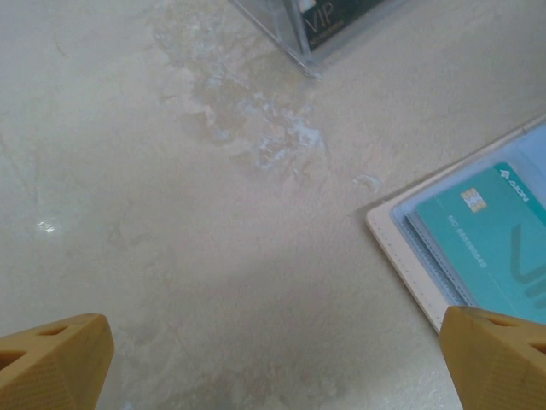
With a dark bar growing down from the image's top, would the dark VIP credit card located at <327, 16> stay uncovered longer than the teal credit card located at <486, 222>? No
After a quarter turn clockwise of the image, which of the dark VIP credit card located at <327, 16> or the teal credit card located at <486, 222> lies closer to the right edge? The dark VIP credit card
In a horizontally flipped copy of this photo, which side of the dark VIP credit card located at <327, 16> would the teal credit card located at <486, 222> be on: left or right? Left
